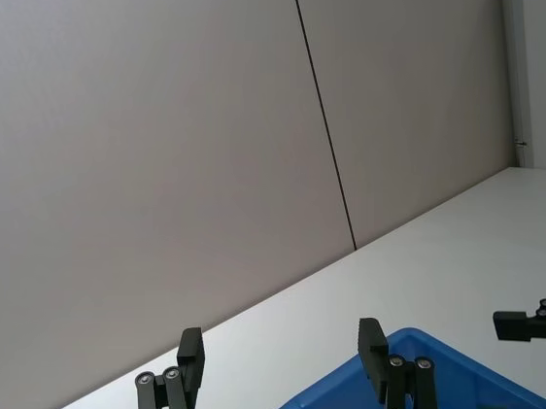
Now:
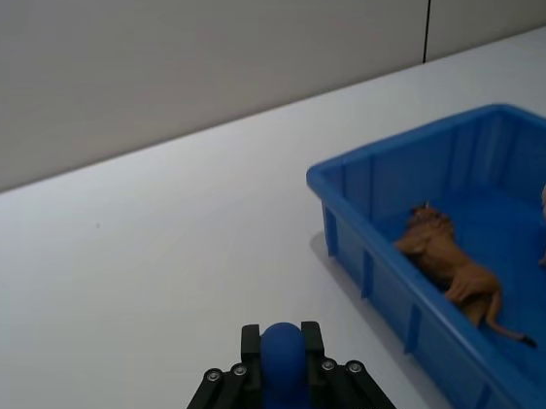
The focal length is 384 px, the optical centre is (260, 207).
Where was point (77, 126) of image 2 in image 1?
[36, 383]
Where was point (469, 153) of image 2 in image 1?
hidden
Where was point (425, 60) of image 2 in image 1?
[355, 247]
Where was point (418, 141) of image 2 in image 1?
[342, 385]
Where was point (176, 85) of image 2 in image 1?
[132, 323]
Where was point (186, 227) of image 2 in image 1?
out of view
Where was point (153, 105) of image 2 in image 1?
[112, 345]
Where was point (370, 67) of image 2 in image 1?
[309, 264]
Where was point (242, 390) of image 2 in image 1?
on the gripper
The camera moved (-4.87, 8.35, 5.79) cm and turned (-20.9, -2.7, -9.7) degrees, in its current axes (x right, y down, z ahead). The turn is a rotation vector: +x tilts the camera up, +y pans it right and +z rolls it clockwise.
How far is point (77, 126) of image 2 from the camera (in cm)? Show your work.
Match in image 1: (36, 383)
Lens distortion: small
Without the rotation = (36, 383) rotated by (20.9, 2.7, 9.7) degrees = (62, 197)
Parallax in y = 197 - 126 = 71 px
Pixels from centre = 197 - 207 = -10 px
Depth = (focal length · move down - pixels from centre · move ahead) / parallax = (384 · 8.35 - (-10) · 5.79) / 71 = (3206.4 - (-57.9)) / 71 = 3264.3 / 71 = 46.0 cm
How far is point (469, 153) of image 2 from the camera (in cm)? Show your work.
Match in image 1: hidden, so can't triangulate
Estimated depth ≈ 30.2 cm
